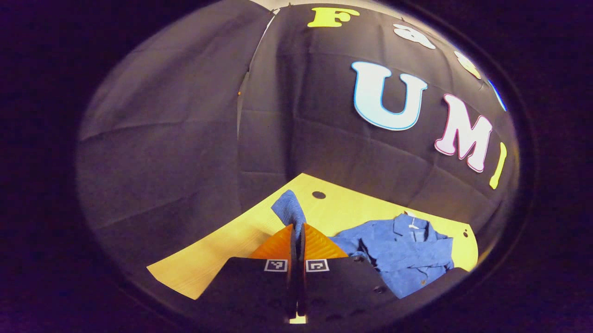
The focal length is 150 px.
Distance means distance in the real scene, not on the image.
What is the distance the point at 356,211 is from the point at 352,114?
0.41 metres

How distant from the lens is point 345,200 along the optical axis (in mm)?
548

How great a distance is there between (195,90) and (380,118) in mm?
735

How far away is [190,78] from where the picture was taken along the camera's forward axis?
0.36 meters

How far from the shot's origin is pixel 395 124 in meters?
0.44

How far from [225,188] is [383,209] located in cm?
78.5

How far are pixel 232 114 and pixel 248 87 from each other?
0.596 ft

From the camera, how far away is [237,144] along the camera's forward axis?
74.0 centimetres

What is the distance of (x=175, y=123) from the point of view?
39.6 cm

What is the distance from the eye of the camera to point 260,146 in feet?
2.32

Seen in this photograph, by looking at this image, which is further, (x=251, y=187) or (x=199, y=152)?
(x=251, y=187)

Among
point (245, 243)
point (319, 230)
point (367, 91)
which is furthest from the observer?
point (367, 91)

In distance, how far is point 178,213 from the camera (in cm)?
48.8

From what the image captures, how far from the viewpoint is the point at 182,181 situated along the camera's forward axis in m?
0.50

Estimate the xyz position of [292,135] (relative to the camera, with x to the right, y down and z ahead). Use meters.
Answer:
(-0.017, -0.175, 0.658)

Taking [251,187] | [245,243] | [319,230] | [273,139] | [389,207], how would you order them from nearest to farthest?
[245,243] → [319,230] → [389,207] → [273,139] → [251,187]

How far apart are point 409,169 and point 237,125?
837mm

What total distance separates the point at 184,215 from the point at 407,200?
1.03 metres

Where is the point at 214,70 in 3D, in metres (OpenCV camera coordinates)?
(-0.361, -0.496, 0.435)

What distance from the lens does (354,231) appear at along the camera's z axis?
36.5cm

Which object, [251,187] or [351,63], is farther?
[251,187]

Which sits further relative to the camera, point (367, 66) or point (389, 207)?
point (389, 207)

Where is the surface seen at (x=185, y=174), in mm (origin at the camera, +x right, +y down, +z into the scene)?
(-472, 23, 505)
